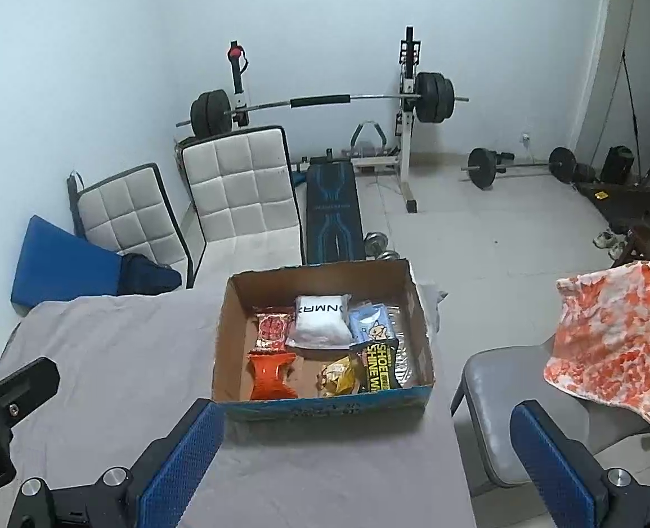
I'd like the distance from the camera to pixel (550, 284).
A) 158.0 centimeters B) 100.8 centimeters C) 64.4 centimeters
A) 158.0 centimeters
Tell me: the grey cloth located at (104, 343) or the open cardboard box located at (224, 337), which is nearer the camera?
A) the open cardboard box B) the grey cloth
A) the open cardboard box
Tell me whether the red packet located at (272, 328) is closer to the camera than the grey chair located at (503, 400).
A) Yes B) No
A) Yes
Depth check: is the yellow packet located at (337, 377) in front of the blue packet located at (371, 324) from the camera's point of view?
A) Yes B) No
A) Yes
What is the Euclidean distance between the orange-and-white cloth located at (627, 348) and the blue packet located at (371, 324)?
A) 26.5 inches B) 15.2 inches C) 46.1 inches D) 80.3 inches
A) 26.5 inches
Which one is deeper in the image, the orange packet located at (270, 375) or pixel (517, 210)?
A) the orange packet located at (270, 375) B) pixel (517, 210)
B) pixel (517, 210)
